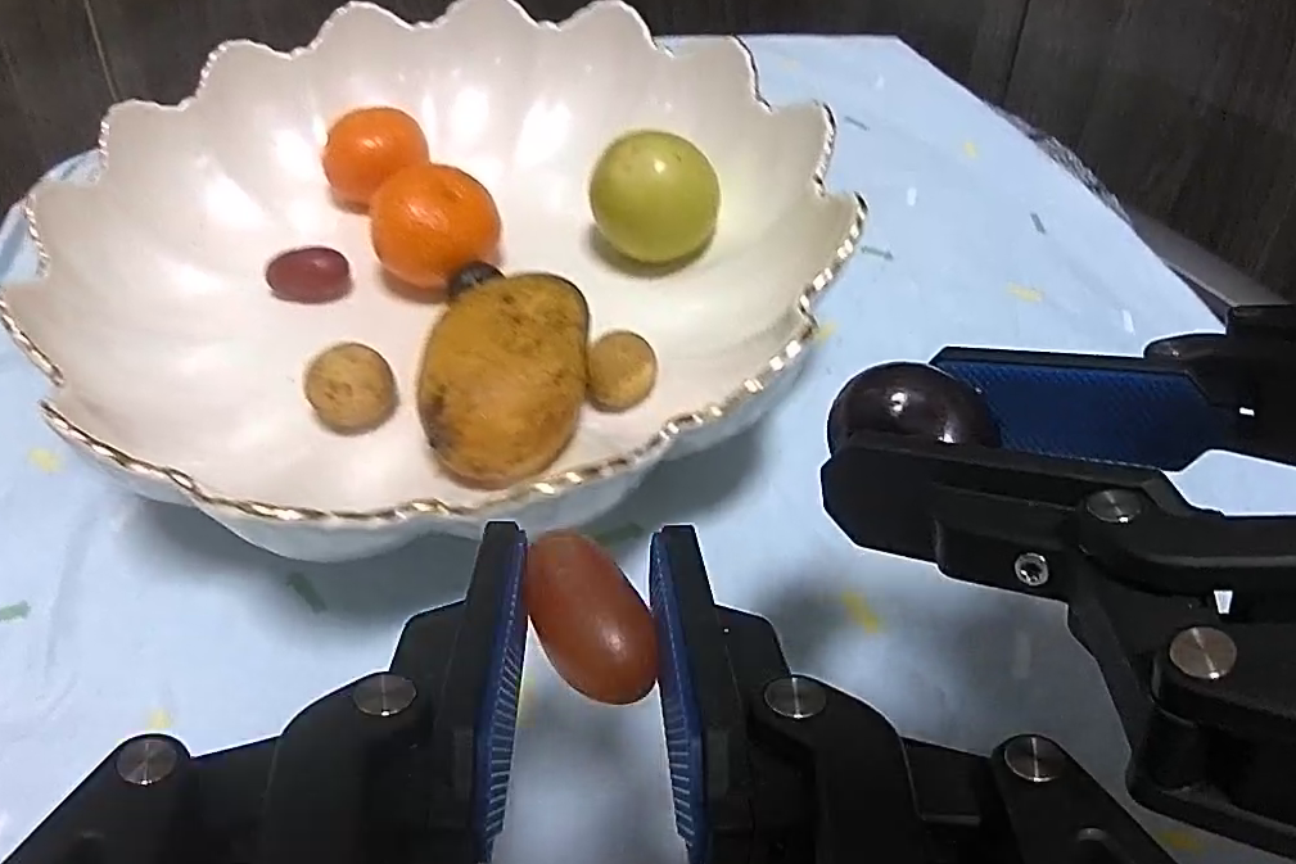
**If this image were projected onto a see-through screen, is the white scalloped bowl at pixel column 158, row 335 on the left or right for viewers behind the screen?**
right

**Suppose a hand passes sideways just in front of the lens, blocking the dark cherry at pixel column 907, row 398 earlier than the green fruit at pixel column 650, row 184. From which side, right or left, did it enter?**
right

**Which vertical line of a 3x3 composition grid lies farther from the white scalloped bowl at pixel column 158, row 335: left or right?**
right

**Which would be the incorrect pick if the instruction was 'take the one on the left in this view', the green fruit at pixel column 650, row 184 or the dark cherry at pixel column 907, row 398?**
the dark cherry

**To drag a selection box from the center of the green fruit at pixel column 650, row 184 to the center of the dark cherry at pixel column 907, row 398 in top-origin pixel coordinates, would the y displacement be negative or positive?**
positive

